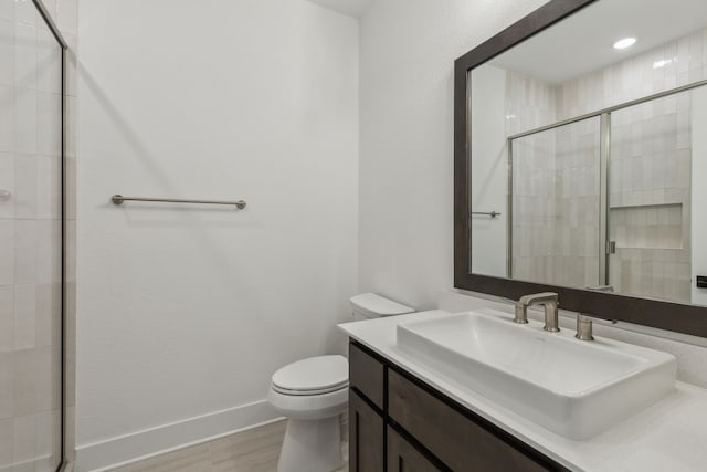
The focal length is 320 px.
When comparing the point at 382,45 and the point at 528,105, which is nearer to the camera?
the point at 528,105

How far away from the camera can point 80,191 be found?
1.50m

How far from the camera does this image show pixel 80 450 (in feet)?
4.90

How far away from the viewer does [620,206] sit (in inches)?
36.0

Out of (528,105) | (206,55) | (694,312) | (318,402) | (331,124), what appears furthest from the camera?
(331,124)

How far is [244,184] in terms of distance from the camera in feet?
6.08

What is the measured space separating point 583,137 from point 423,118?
2.53 feet

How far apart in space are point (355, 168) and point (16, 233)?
1664mm

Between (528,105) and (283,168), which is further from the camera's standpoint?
(283,168)

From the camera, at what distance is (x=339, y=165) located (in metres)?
2.15

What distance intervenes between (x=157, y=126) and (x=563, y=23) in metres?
1.77

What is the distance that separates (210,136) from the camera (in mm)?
1758

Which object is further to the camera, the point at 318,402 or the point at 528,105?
the point at 318,402

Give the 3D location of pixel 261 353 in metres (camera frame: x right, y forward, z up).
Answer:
(-0.55, 1.92, -0.69)

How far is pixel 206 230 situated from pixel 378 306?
1017 mm

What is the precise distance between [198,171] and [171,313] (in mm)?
757

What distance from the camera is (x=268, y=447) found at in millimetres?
1708

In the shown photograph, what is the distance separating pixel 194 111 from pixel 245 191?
49 cm

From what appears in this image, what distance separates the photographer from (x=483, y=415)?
2.15 feet

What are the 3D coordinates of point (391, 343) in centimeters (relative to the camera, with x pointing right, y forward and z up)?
(12, 104, -34)

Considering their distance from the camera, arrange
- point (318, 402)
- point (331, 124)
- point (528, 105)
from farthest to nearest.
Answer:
point (331, 124) > point (318, 402) > point (528, 105)

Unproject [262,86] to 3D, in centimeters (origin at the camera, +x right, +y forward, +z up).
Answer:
(-53, 189, 87)

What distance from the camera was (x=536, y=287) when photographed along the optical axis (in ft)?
3.58
